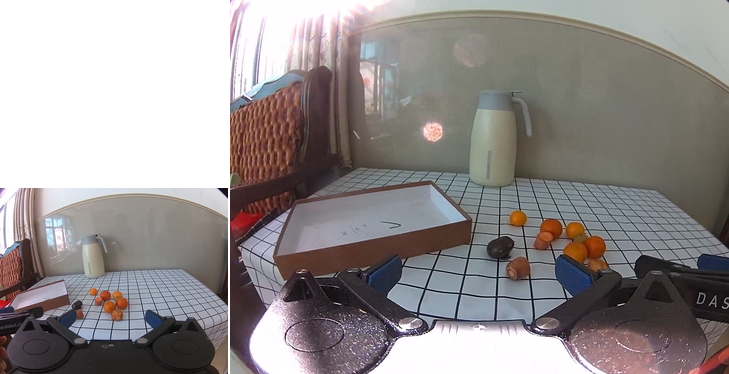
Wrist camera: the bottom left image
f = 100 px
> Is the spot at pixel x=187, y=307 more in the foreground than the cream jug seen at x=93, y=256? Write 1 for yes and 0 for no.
1
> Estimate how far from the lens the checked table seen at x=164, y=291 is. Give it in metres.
about 0.429 metres
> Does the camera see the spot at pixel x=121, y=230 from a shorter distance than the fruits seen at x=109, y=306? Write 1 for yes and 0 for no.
0
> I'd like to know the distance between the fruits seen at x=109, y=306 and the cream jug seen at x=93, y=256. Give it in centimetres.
about 38.5 centimetres
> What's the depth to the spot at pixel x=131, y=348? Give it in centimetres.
about 5.1 centimetres
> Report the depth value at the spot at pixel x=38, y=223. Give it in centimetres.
about 67.8 centimetres
